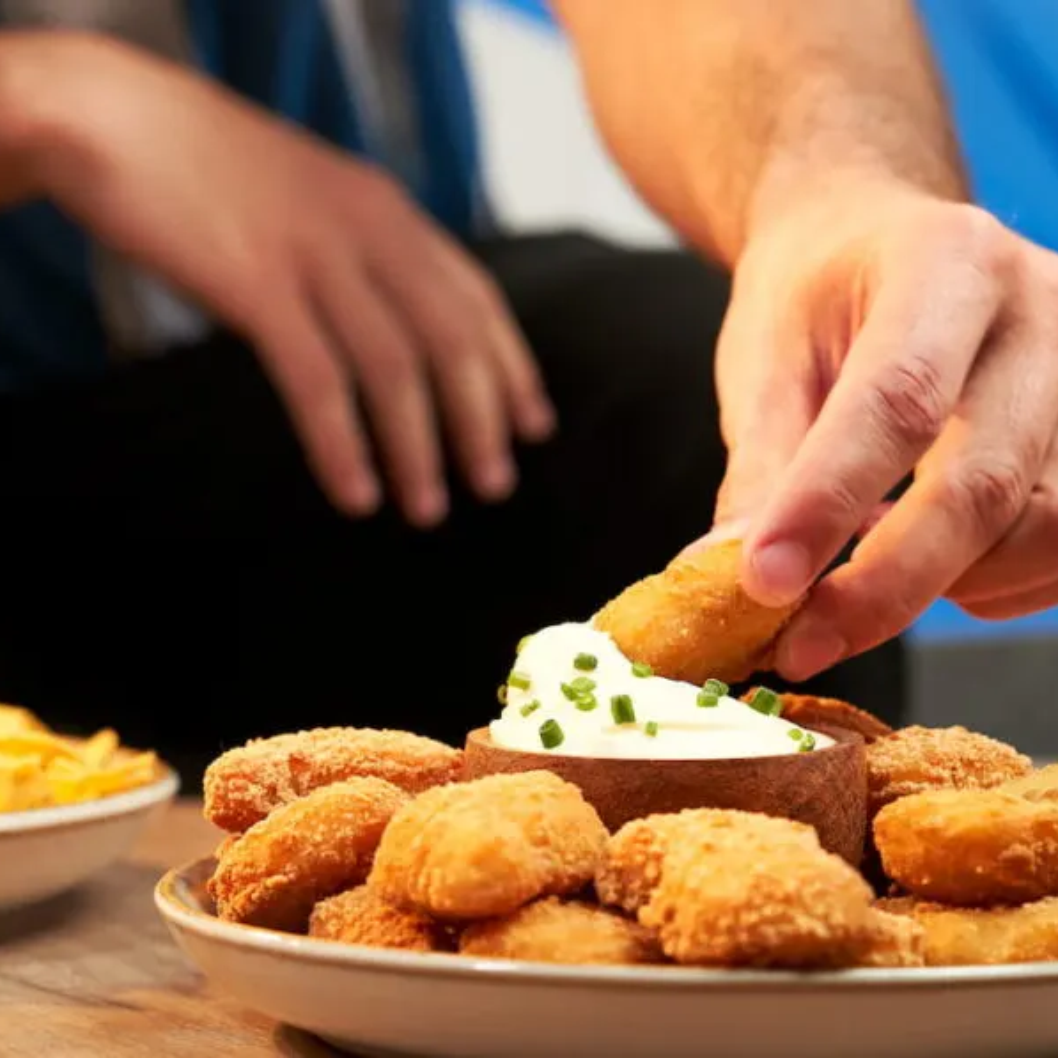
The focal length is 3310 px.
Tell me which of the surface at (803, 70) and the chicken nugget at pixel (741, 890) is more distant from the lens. surface at (803, 70)
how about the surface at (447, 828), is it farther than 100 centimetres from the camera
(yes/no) No
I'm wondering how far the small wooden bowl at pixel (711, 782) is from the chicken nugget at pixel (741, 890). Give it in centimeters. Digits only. 6.0
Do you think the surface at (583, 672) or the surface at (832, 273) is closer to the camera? surface at (583, 672)
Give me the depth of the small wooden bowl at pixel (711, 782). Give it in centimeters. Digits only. 70.8
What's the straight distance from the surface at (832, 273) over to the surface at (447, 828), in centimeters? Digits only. 31.6
